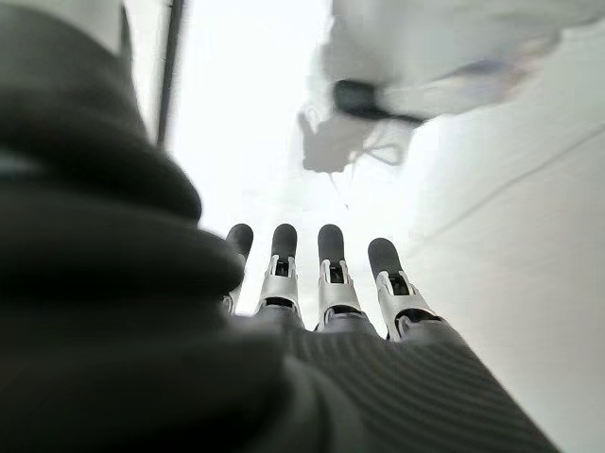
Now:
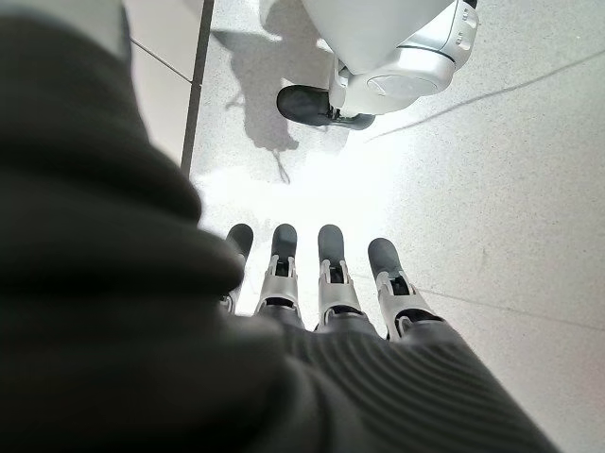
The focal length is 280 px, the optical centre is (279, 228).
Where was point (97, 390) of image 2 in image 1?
on the gripper
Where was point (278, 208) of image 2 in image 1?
[257, 140]
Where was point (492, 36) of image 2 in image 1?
out of view
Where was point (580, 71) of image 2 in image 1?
out of view
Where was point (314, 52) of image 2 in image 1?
out of view
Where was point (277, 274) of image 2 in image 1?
on the gripper
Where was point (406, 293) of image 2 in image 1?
on the gripper
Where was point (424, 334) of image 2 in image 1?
on the gripper
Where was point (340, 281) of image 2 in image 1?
on the gripper
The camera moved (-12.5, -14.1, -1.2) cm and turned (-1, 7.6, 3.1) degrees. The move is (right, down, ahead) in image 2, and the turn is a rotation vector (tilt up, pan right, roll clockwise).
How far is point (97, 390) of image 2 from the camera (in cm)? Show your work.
Same point in image 1: it moves with the camera, so can't triangulate
Depth by eye ~ 4.2 cm
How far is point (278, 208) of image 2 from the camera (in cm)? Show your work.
Same point in image 1: (257, 140)
Lens distortion: small
With the camera's turn undone = (257, 140) rotated by (1, -7.6, -3.1) degrees = (214, 135)
Shift in y = 135 - 208 = -73 px
Pixels from centre = 135 - 228 = -93 px
Depth = (focal length * move down - pixels from centre * move ahead) / shift = (280 * (-14.1) - (-93) * (-1.2)) / (-73) = (-3948 - 111.6) / (-73) = -4059.6 / (-73) = 55.6 cm
